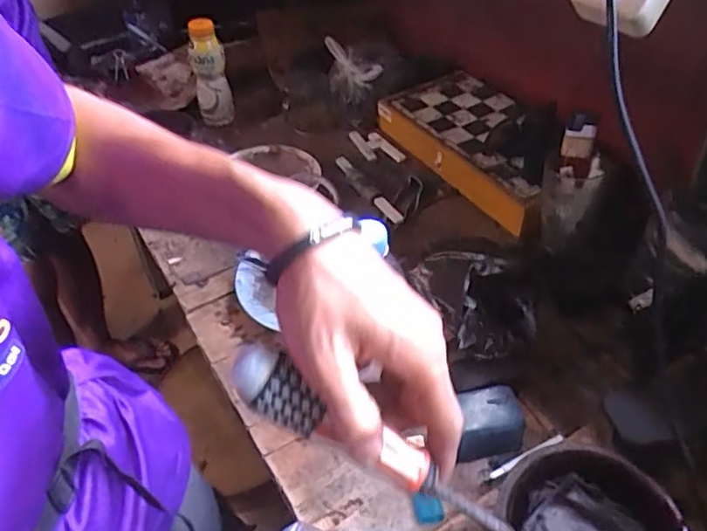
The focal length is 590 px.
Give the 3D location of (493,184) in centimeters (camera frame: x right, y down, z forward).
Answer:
(19.2, -11.0, 80.8)

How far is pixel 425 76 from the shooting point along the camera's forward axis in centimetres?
104.7

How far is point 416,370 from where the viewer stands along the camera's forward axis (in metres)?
0.283

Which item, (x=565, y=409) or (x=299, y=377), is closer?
(x=299, y=377)

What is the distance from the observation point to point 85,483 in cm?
43.2

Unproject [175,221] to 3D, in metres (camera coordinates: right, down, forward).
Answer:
(-0.105, -0.026, 0.347)

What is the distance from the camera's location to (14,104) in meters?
0.292

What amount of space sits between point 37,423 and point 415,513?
341mm

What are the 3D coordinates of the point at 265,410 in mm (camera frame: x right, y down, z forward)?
(-43, 71, 288)

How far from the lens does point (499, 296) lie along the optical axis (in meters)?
0.630

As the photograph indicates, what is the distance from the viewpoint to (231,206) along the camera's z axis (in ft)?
1.019

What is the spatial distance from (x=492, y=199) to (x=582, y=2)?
415mm

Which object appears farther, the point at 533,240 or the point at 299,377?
the point at 533,240

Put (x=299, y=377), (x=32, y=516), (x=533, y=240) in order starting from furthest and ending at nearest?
1. (x=533, y=240)
2. (x=32, y=516)
3. (x=299, y=377)

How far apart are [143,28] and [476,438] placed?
3.299ft

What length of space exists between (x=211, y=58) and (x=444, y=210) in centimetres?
45.7

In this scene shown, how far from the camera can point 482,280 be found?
2.080 feet

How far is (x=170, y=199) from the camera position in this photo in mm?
339

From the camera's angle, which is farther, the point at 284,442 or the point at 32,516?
the point at 284,442

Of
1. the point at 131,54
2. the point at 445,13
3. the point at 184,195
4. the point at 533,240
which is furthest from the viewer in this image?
the point at 131,54

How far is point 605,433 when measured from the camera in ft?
1.872

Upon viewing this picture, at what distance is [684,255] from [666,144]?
34.9 centimetres

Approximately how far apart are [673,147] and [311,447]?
2.251 ft
